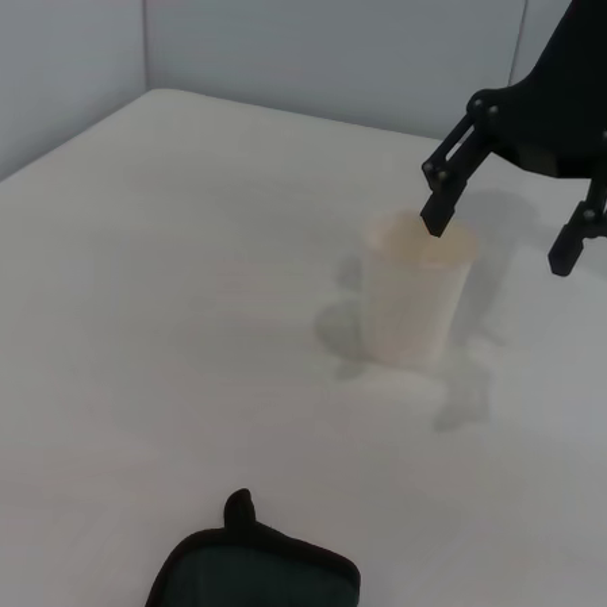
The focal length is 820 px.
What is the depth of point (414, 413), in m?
0.480
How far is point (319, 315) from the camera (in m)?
0.556
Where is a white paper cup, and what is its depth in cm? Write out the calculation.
Pixel: (415, 271)
Endpoints: (364, 278), (457, 303)
Span in the image = sqrt((457 - 364)^2 + (303 - 278)^2) = 96 px
True span: about 5.8 cm
Distance from the camera = focal length * true span / span in the image = 820 * 5.8 / 96 = 49.5 cm
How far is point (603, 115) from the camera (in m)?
0.406
